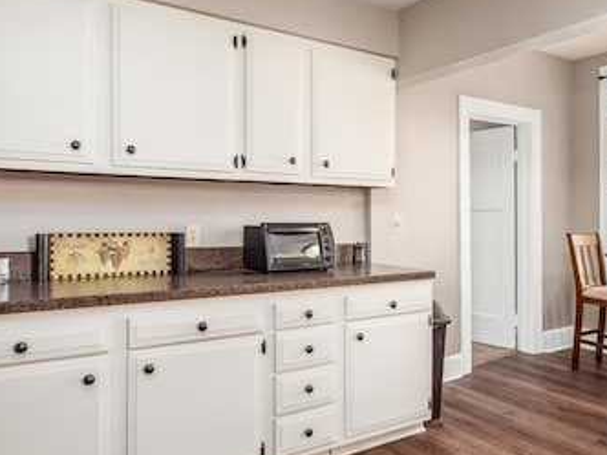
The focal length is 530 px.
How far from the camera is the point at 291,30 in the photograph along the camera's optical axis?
2.84 meters

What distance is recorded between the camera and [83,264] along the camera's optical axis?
2510 mm

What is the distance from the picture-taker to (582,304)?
3879mm

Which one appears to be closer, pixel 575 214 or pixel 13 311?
pixel 13 311

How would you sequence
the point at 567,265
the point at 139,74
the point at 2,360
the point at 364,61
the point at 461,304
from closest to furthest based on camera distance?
1. the point at 2,360
2. the point at 139,74
3. the point at 364,61
4. the point at 461,304
5. the point at 567,265

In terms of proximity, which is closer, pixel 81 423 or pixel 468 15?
pixel 81 423

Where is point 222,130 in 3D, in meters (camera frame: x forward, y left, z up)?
(2.64, 0.39, 0.48)

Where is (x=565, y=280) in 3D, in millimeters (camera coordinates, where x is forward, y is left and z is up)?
(4558, -2328, -468)

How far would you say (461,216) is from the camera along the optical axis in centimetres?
381

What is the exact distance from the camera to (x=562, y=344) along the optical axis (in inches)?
176

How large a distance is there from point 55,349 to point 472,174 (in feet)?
12.5

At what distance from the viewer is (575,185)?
459 centimetres

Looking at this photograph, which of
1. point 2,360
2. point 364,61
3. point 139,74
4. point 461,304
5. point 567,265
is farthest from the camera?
point 567,265

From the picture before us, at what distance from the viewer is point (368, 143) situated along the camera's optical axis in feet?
10.1

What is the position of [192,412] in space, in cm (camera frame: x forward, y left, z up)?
(219, 44, -74)

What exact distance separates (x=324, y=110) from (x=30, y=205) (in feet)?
4.96

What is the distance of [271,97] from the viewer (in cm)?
277

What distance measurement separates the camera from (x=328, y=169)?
2.95m

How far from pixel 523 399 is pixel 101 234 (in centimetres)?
269

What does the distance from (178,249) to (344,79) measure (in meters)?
1.31

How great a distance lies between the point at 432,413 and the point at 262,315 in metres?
1.29

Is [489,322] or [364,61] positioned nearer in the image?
[364,61]

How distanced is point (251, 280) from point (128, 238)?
2.17ft
